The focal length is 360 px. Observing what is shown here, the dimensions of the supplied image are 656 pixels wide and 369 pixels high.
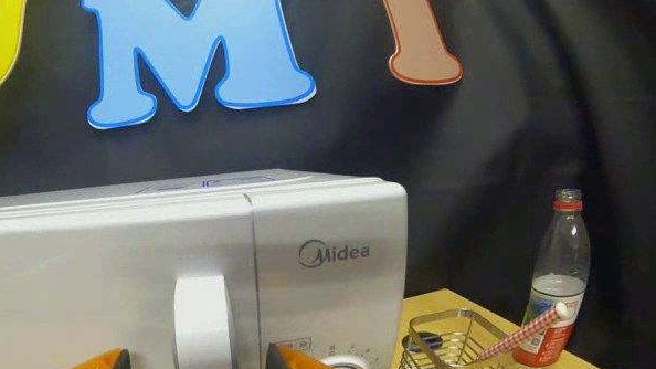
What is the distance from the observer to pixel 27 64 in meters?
0.40

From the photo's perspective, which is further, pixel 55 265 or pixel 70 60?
pixel 70 60

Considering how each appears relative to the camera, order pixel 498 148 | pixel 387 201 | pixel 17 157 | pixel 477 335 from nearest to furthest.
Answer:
1. pixel 387 201
2. pixel 477 335
3. pixel 17 157
4. pixel 498 148

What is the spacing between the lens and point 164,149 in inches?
18.14

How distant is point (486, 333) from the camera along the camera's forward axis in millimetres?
287

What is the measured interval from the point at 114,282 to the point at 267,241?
6.7 centimetres

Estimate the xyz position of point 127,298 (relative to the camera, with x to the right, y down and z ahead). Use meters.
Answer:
(-0.079, 0.054, 0.124)

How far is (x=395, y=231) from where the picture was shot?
0.536ft

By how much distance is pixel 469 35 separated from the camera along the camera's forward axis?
577 millimetres

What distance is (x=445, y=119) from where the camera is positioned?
56.1 centimetres

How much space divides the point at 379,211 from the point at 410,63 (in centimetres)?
46.8

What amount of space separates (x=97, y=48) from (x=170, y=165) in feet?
0.81

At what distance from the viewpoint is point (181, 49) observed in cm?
46.3

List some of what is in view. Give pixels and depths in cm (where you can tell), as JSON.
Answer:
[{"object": "striped straw", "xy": [539, 326]}, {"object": "white microwave", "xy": [36, 315], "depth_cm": 10.9}, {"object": "plastic bottle", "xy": [553, 283]}]

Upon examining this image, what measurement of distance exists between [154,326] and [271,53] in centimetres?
46.6

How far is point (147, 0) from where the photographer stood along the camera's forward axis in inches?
17.71

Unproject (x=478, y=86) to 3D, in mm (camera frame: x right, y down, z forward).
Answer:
(278, -191, 576)

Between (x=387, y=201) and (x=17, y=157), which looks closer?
(x=387, y=201)
